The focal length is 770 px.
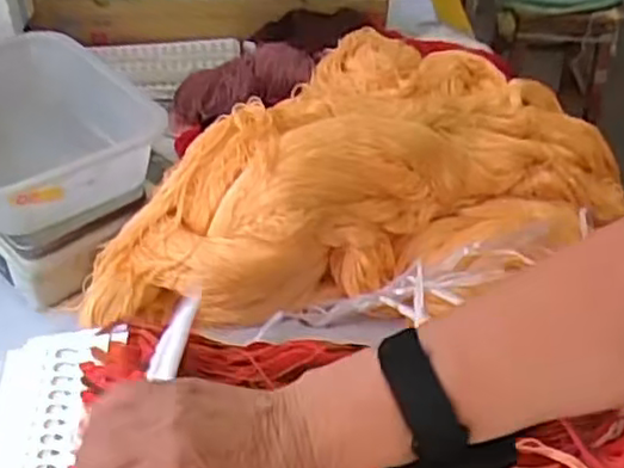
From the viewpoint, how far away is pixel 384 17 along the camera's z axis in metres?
1.174

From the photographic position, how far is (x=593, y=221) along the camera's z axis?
76.6cm

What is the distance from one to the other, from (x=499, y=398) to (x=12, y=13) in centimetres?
85.9

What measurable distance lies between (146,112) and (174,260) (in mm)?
191

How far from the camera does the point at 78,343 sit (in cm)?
53.3

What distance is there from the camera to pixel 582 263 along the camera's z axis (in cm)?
34.9

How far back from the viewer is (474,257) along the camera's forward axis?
0.676 meters

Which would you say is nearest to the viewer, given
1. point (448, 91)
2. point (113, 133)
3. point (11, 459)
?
point (11, 459)

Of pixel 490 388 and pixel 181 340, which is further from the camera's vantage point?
pixel 181 340

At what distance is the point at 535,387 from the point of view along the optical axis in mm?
359

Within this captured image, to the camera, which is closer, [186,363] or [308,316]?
[186,363]

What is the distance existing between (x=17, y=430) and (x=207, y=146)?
29.2cm

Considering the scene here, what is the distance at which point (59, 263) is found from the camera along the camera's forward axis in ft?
2.349

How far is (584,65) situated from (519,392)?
199.6 cm

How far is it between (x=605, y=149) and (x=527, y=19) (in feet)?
4.162

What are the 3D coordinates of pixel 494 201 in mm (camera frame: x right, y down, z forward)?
(173, -31, 737)

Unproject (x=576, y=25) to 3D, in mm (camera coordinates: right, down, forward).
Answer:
(690, -543, 2048)

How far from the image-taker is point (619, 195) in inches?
32.92

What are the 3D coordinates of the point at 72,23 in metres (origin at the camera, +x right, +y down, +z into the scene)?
(-0.340, -0.299, 1.084)

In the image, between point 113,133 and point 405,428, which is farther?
point 113,133

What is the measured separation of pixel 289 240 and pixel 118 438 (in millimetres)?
285

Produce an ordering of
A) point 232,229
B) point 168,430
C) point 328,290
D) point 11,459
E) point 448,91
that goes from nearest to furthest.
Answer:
point 168,430
point 11,459
point 232,229
point 328,290
point 448,91

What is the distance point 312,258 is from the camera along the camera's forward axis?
65.6 cm
